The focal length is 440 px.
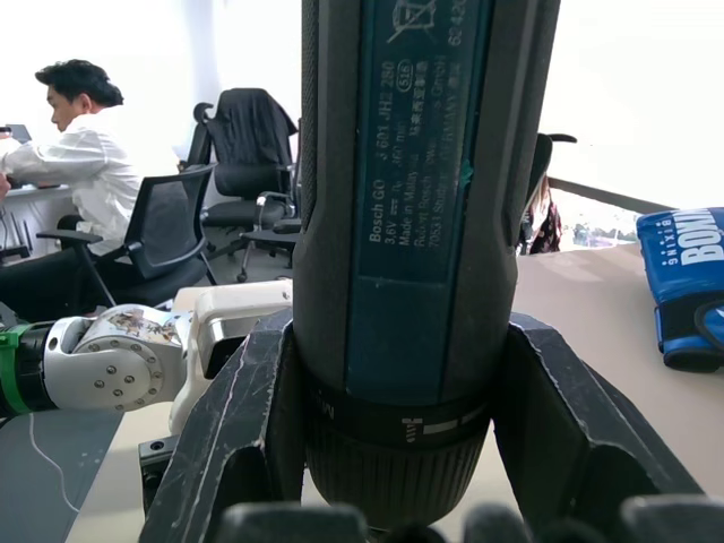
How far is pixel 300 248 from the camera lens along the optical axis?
0.07 m

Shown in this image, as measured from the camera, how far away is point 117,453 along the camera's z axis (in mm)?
338

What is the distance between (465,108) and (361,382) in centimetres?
4.2

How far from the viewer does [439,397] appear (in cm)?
6.9

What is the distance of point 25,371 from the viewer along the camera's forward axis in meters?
0.26

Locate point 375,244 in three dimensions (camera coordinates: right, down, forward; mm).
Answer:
(2, -3, 61)

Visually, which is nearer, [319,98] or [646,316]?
[319,98]

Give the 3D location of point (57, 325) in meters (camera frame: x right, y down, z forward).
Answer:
(-0.195, 0.037, 0.278)

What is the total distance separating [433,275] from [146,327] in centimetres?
26.0

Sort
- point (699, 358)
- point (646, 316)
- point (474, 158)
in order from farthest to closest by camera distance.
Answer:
1. point (646, 316)
2. point (699, 358)
3. point (474, 158)

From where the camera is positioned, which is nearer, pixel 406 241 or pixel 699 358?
pixel 406 241

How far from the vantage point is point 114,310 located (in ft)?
0.94

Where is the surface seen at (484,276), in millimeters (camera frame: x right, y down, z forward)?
(17, 1, 63)

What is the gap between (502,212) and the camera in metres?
0.06

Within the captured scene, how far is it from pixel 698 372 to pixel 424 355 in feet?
1.60

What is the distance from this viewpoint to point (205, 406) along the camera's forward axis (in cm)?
6.2

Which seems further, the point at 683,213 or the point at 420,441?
the point at 683,213

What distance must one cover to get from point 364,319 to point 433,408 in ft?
0.06

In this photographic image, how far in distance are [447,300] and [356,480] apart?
0.04 m

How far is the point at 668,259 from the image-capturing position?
1.724ft

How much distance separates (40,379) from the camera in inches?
10.28

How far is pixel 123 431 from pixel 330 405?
36.3 cm

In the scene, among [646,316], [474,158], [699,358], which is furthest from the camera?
[646,316]
